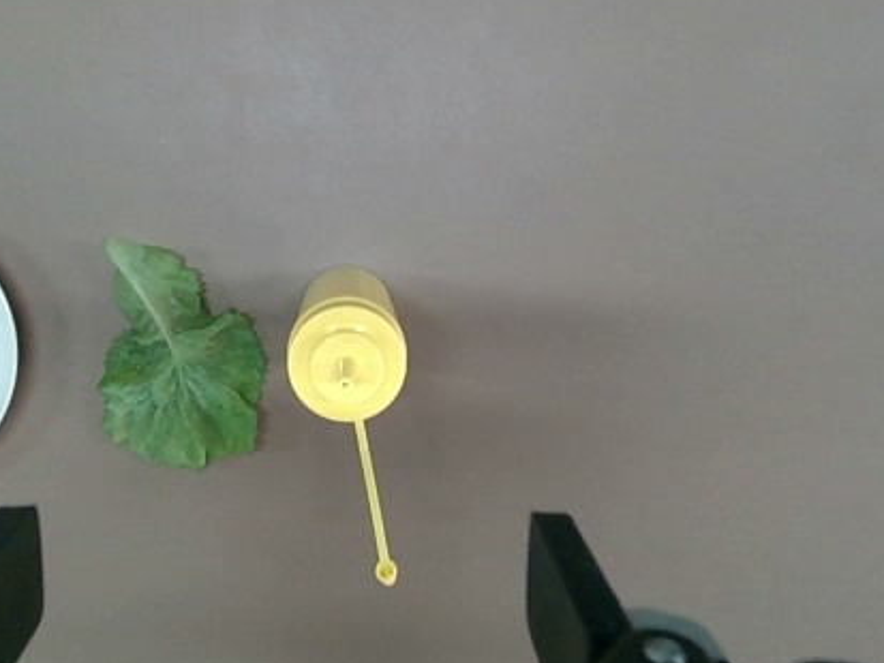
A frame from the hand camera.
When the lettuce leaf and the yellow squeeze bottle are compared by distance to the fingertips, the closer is the yellow squeeze bottle.
